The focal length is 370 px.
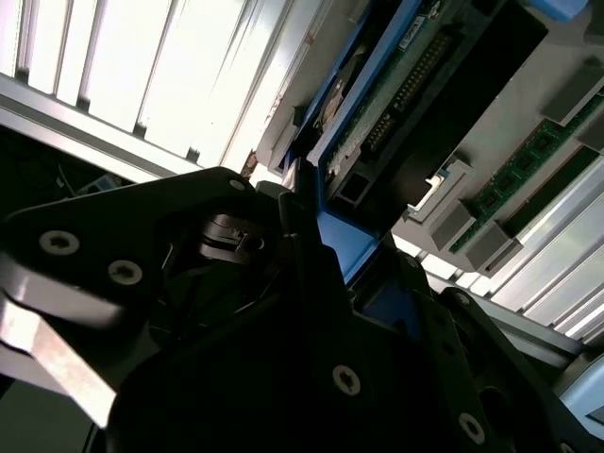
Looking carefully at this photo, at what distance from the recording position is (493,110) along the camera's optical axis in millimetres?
242

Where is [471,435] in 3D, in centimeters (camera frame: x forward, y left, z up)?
(6.5, -3.0, -3.7)

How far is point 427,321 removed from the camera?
3.63 inches

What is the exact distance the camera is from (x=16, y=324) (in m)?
0.065

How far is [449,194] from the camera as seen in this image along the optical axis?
0.266 metres

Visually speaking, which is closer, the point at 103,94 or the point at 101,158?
the point at 103,94

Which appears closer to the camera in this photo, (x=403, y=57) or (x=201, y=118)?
(x=403, y=57)

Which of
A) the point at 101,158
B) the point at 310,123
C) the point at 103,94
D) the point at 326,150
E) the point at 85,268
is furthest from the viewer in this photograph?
the point at 101,158

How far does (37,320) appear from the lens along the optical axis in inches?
2.48

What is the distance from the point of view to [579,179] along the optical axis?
0.253 meters

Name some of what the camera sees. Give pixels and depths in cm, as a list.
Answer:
- disk [396,90]: 11.1 cm

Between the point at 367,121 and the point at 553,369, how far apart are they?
15.70 inches

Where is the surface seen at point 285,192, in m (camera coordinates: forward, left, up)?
(0.121, 0.005, 0.011)

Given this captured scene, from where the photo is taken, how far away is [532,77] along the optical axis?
0.231m

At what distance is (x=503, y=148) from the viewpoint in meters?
0.255

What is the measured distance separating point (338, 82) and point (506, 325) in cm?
29.1

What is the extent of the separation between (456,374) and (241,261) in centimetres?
6.2

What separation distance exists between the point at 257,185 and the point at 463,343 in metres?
0.081
